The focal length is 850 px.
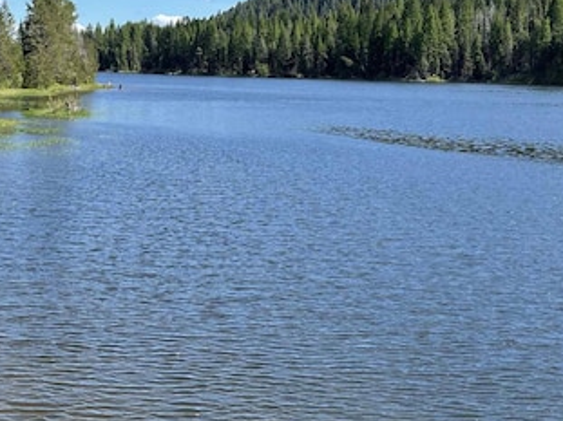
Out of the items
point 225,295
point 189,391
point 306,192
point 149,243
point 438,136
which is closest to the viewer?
point 189,391

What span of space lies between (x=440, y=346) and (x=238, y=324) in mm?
4497

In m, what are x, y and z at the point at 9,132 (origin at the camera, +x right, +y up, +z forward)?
(-21.55, 6.17, 65.10)

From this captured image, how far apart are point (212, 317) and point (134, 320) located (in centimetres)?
187

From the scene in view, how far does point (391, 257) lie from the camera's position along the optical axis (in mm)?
27147

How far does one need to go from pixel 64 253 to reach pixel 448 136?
5095 centimetres

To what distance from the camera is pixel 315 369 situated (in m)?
17.0

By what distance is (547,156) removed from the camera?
5817cm

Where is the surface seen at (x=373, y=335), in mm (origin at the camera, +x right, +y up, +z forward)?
(2013, -2771, 19358)

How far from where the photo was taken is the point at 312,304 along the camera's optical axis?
21.6 meters

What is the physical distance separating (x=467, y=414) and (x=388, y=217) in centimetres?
1948

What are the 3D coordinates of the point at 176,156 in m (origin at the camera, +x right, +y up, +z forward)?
(-6.89, 3.56, 55.04)

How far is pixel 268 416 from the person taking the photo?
1456cm

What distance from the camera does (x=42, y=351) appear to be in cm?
1709

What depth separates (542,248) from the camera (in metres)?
29.6

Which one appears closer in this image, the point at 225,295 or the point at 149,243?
the point at 225,295

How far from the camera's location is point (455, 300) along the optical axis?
2255 cm

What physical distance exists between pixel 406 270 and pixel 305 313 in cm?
571

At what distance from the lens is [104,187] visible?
1596 inches

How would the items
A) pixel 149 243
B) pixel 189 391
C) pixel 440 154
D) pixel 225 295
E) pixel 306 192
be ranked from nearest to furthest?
pixel 189 391 → pixel 225 295 → pixel 149 243 → pixel 306 192 → pixel 440 154

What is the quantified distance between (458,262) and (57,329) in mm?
13279

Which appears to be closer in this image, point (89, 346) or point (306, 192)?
point (89, 346)

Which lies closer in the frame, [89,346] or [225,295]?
[89,346]
